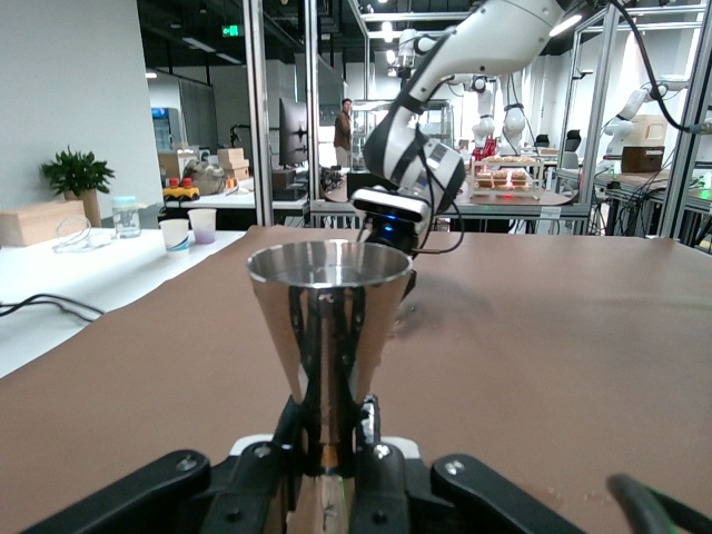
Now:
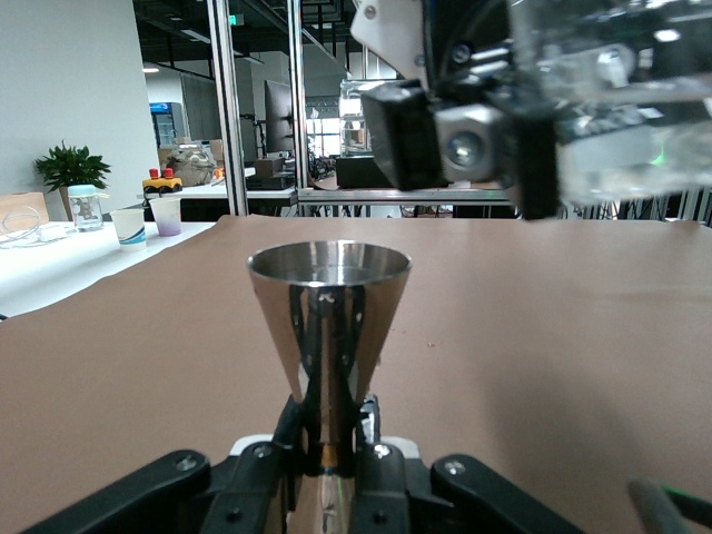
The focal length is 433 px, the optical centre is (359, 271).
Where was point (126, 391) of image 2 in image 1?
[227, 369]
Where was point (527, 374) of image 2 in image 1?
[534, 359]
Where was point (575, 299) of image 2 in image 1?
[569, 304]
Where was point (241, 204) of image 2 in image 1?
[268, 215]
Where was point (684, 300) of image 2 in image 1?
[656, 305]
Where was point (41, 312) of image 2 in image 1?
[127, 309]
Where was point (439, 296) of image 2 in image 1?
[458, 300]
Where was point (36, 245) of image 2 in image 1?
[86, 250]
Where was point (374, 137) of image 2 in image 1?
moved
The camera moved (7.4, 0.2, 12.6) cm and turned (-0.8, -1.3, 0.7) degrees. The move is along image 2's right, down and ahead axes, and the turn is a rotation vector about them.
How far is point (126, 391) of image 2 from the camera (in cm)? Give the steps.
Match in image 1: (227, 369)
Lens distortion: small
Without the rotation = (227, 369) rotated by (0.8, 1.3, -0.7) degrees = (239, 364)
Disparity in x = 239 - 126 = 113 px
Pixels from centre = 239 - 359 = -120 px
Depth = (focal length × move right - pixels from centre × move ahead) / disparity = (433 × 7.4 - (-120) × 12.6) / 113 = (3204.2 - (-1512)) / 113 = 4716.2 / 113 = 41.7 cm
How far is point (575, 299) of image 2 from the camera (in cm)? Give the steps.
Match in image 1: (569, 304)
Lens distortion: small
Without the rotation = (569, 304) rotated by (0.8, 1.3, -0.7) degrees = (581, 296)
Disparity in x = 581 - 575 = 6 px, too small to triangulate
Depth ≈ 59.4 cm
